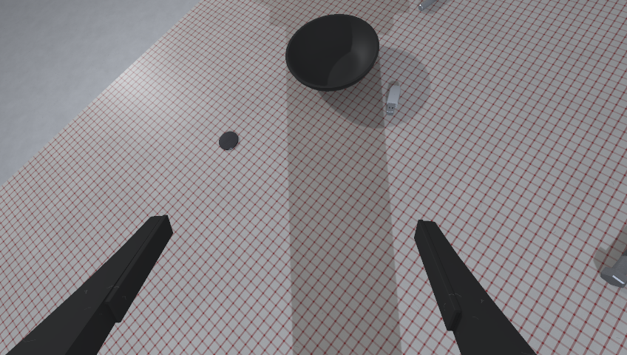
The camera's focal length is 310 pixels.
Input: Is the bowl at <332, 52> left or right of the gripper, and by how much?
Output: 0.025 meters right
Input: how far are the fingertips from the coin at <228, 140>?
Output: around 0.291 meters
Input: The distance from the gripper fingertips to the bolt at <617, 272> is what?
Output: around 0.298 meters
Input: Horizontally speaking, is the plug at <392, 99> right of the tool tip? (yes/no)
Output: yes
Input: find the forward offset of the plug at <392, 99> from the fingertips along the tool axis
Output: around 0.263 meters
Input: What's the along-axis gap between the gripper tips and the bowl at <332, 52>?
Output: around 0.343 meters
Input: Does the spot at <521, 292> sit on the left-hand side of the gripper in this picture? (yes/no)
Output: no
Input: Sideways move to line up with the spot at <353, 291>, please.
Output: 0.045 meters right
